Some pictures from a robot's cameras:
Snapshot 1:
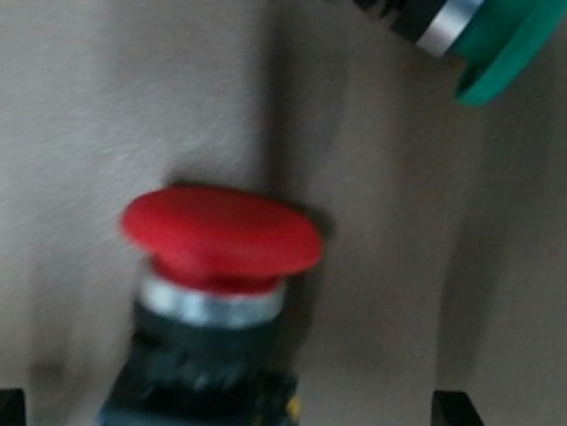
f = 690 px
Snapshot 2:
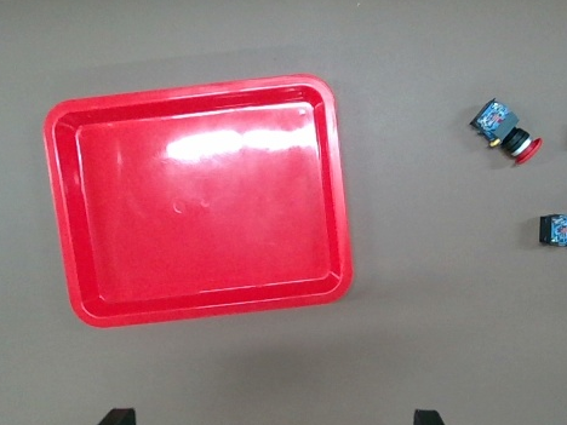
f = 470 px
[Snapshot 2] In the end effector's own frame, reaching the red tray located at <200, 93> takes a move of 10.8 cm to the left, 19.6 cm up and 37.8 cm forward.
